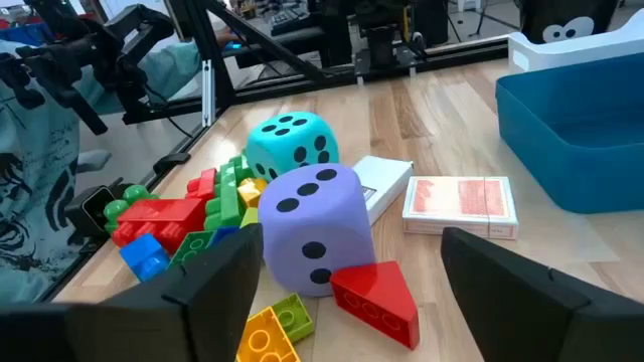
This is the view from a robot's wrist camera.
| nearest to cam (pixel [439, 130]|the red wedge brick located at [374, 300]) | the red wedge brick located at [374, 300] |
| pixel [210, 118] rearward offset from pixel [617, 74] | 12 inches |
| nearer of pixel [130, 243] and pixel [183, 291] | pixel [183, 291] |
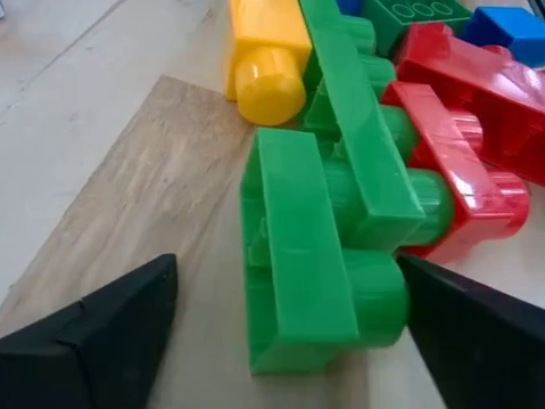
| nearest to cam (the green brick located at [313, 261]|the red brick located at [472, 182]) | the green brick |
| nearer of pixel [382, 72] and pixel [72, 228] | pixel [72, 228] |
